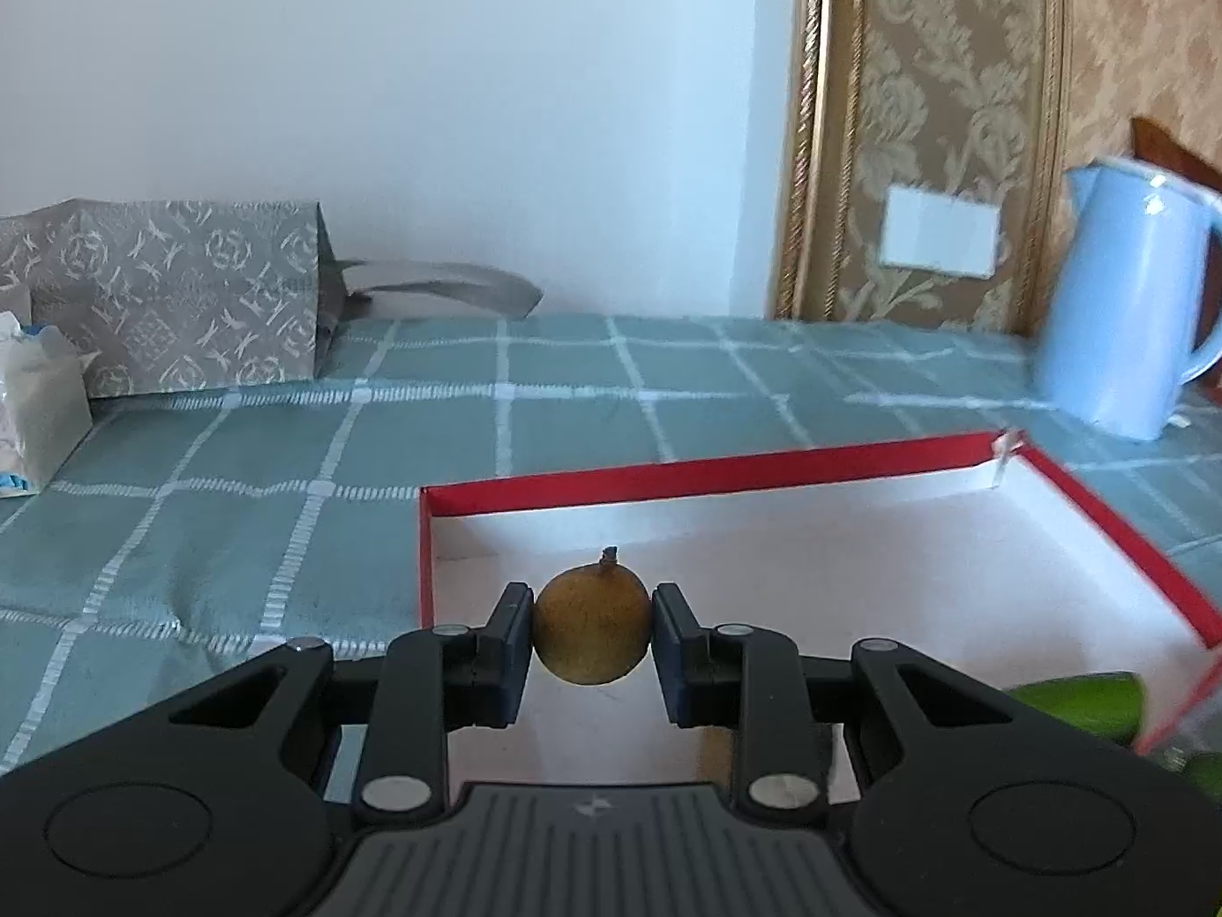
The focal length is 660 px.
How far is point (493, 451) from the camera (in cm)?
35.1
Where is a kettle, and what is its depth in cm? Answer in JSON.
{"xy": [1129, 314], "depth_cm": 41.3}
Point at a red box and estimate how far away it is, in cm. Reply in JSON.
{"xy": [1112, 535], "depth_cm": 25.2}
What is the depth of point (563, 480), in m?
0.268
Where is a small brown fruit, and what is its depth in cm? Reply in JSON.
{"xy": [591, 627], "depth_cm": 13.3}
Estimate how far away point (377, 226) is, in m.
0.659
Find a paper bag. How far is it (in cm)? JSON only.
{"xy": [159, 296], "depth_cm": 36.0}
